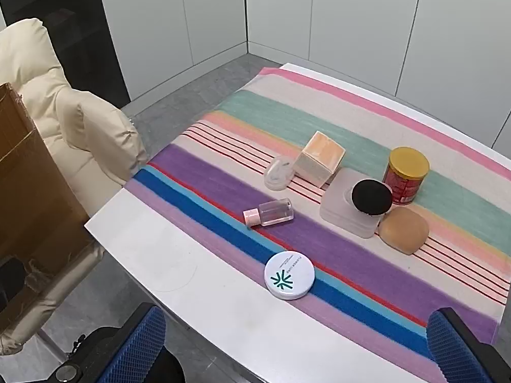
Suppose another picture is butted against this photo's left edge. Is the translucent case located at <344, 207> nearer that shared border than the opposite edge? no
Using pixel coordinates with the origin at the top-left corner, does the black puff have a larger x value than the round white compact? yes
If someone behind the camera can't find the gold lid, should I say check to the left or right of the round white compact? right
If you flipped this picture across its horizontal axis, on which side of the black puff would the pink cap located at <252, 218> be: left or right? left
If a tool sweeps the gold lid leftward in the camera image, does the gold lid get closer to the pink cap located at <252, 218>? yes
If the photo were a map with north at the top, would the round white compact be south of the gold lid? yes
